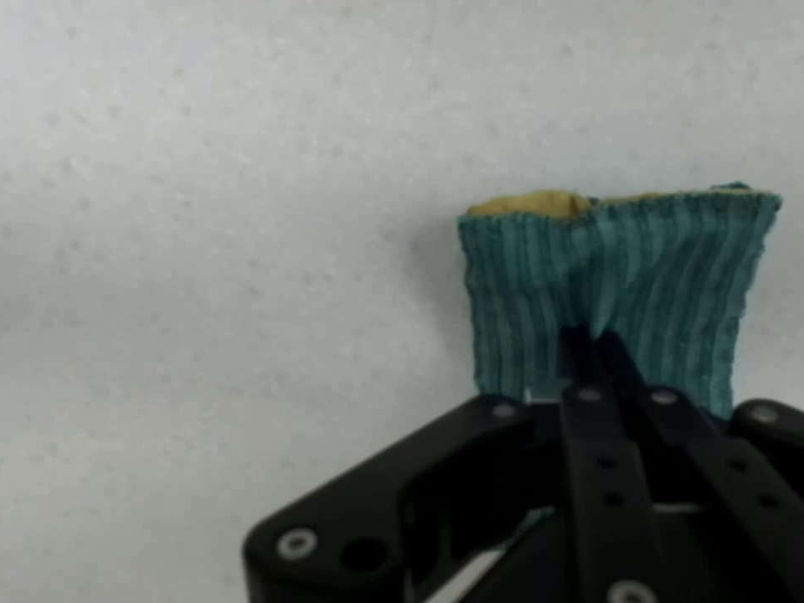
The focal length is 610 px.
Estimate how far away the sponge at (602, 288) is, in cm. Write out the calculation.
Physical size ≈ 7.3 cm
Edge pixels: (464, 277), (744, 301)
Size in pixels = √((744 - 464)² + (301 - 277)²) = 281 px
Distance = focal length · physical size / size in pixels = 610 · 7.3 / 281 = 15.8 cm
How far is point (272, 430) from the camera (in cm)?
19.8
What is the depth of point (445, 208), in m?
0.178
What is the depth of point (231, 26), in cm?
16.8
